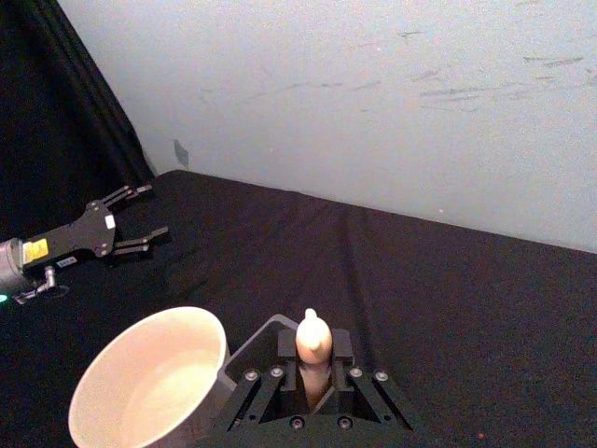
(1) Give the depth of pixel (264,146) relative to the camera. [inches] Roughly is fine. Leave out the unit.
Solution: 25
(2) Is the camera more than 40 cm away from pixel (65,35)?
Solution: yep
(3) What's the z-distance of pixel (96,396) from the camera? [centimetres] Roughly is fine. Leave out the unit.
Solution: 31
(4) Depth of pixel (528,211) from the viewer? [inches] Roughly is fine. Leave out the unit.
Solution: 15
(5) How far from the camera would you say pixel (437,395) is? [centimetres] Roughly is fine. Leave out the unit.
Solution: 28
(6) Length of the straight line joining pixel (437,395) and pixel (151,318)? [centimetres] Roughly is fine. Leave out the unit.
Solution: 26
